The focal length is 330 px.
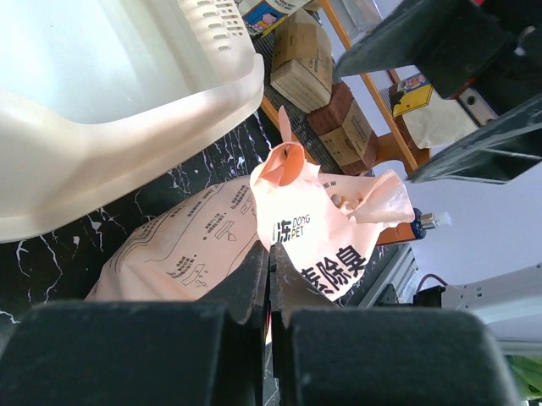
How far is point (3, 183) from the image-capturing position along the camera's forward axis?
154mm

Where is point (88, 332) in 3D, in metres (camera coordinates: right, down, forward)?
(-0.018, 0.013, 0.032)

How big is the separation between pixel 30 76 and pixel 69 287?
18.1 cm

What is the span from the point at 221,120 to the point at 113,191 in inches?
5.21

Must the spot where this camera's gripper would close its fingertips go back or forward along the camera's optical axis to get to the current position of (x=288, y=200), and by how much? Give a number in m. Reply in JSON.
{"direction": "forward", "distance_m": 0.056}

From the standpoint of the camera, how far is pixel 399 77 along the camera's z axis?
1.795 feet

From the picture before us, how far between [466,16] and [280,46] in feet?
1.217

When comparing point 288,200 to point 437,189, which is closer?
point 288,200

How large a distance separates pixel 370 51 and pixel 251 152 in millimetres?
298

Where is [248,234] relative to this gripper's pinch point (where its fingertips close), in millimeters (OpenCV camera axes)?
(-15, 1, 82)

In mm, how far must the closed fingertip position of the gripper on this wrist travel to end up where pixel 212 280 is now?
78

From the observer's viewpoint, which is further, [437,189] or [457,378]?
[437,189]

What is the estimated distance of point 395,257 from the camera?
83.0 cm

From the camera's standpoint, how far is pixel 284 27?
1.762 ft

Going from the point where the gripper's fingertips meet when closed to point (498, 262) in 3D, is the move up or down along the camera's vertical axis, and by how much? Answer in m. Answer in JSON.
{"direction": "down", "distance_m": 0.120}

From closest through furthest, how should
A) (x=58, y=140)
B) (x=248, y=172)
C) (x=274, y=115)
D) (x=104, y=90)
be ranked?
(x=58, y=140), (x=104, y=90), (x=248, y=172), (x=274, y=115)

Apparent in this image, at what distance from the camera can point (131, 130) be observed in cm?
18.3

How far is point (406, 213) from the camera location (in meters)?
0.265

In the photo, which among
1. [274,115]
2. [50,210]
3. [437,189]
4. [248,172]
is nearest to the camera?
[50,210]

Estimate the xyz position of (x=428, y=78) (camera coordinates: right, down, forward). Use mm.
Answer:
(112, -91, 234)

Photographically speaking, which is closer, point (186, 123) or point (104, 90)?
point (186, 123)

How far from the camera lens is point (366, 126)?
2.092ft

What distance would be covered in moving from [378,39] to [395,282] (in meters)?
0.683

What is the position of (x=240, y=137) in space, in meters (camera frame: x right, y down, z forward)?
(-0.045, -0.098, 0.471)

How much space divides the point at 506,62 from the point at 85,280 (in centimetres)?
34.7

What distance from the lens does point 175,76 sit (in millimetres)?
400

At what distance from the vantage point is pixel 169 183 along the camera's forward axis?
0.362m
